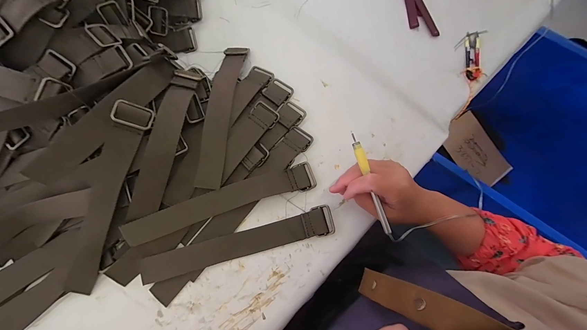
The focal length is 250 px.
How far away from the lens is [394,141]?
1.337ft

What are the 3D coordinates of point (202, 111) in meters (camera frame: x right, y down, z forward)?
(-0.137, -0.081, 0.386)

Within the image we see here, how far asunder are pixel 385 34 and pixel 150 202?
0.470m

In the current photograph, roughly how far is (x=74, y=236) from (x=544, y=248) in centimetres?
63.0

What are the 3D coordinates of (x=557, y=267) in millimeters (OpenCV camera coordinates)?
(287, 112, 276)

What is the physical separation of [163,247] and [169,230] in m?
0.024

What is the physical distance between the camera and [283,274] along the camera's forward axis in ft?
1.150

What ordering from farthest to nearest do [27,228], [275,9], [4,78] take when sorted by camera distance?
[275,9] > [27,228] > [4,78]

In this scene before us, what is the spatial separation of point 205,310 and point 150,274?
0.299 feet

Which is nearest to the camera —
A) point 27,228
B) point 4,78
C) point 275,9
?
point 4,78

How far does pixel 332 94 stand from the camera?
0.433 m

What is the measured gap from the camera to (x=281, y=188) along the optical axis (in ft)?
1.242

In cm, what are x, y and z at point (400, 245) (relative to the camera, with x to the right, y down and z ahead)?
(19.8, 14.8, 46.9)

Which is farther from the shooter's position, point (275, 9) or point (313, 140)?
point (275, 9)

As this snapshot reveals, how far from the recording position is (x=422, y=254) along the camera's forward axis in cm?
45.2

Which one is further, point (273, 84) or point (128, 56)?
point (273, 84)

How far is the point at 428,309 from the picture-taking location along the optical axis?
226mm

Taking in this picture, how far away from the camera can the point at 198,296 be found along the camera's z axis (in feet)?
1.130

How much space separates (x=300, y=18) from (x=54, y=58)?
37.9 centimetres

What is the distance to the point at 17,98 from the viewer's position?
0.306 metres

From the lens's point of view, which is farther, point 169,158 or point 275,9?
point 275,9

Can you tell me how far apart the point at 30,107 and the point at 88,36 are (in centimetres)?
11.9

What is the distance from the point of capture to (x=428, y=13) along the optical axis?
0.462m
